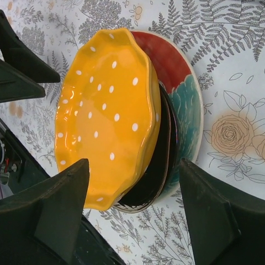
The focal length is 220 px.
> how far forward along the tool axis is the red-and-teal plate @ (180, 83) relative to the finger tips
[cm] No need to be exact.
Close to 11 centimetres.
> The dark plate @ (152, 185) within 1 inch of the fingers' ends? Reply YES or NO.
NO.
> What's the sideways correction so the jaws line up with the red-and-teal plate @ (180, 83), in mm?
My estimate is 47 millimetres right.
